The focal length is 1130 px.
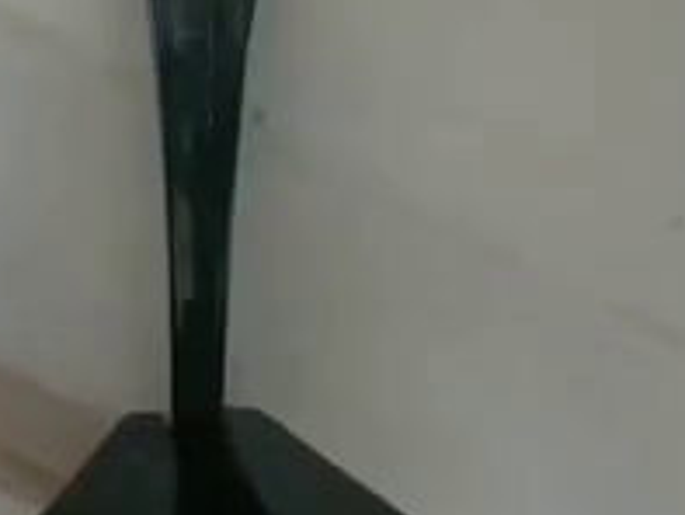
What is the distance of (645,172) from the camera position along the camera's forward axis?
118 mm

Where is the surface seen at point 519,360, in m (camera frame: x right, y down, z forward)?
(0.017, 0.010, 0.118)

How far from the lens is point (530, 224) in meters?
0.116

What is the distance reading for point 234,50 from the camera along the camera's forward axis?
0.344 feet

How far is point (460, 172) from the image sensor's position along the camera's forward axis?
0.114 metres

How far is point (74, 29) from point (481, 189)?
0.042 meters

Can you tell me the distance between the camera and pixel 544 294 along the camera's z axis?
0.118 meters

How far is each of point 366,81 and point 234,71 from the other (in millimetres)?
14

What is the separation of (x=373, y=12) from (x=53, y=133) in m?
0.033

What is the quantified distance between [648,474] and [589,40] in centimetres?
4.4

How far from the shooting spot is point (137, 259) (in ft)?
0.355

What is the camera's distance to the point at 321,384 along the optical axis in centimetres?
11.4

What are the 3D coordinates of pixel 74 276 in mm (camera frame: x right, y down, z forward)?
(-26, 2, 107)

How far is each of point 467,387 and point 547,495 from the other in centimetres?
1.4

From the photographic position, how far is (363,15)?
11.1 cm

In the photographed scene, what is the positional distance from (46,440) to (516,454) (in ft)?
0.154

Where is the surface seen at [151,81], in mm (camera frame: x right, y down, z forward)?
(-18, -17, 107)

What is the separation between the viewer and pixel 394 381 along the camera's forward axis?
115 mm
